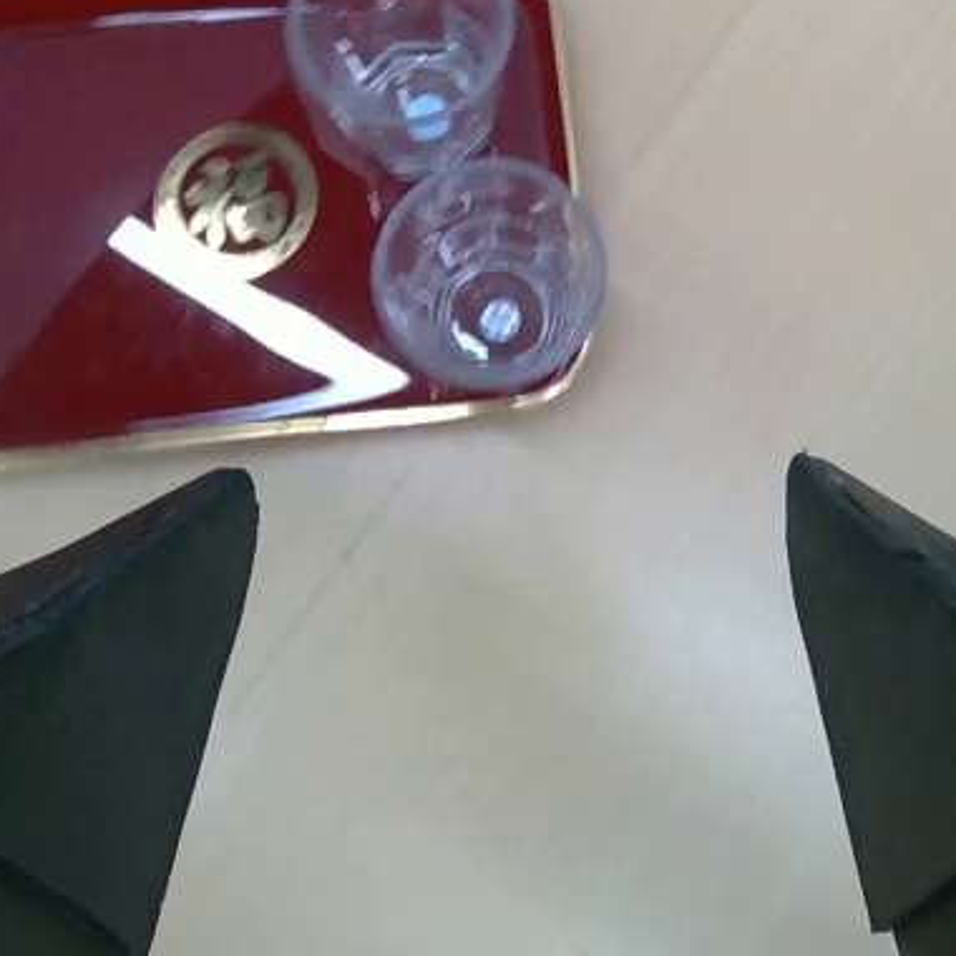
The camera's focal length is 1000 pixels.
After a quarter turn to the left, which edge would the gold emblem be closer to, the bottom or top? bottom
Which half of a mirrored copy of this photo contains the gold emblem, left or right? right
